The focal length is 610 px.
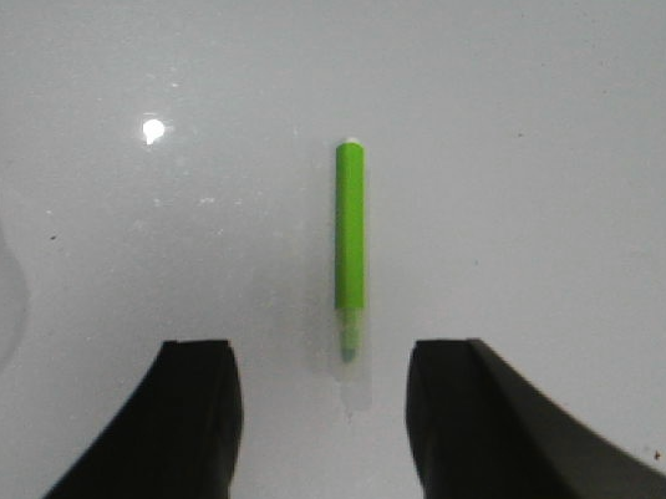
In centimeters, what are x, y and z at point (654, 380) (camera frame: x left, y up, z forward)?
(-16.2, -6.6, 32.3)

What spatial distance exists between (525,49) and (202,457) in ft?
1.199

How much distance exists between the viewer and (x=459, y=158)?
357 millimetres

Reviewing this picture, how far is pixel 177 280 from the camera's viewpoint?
1.068 ft

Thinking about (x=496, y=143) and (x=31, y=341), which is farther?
(x=496, y=143)

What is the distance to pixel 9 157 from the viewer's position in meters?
0.342

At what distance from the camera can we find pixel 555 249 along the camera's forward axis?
343 millimetres

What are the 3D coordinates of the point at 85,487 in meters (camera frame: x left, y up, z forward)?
(0.030, -0.028, 0.074)

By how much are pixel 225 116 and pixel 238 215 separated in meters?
0.064

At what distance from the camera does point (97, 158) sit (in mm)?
345

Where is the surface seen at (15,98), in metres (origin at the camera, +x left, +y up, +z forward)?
(0.187, 0.089, 0.354)

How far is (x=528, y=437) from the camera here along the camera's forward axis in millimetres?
82

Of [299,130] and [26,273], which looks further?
[299,130]

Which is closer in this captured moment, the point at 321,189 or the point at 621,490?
the point at 621,490

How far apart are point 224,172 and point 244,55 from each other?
0.263 ft

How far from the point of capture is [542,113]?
369 millimetres

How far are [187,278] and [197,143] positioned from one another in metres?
0.081

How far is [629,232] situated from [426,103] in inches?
5.27

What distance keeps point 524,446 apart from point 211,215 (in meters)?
0.276

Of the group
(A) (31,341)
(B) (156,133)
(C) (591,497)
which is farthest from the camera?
(B) (156,133)

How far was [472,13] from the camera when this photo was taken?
0.391 meters

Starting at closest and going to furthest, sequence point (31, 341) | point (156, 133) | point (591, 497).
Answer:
point (591, 497) < point (31, 341) < point (156, 133)

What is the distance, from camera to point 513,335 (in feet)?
1.071
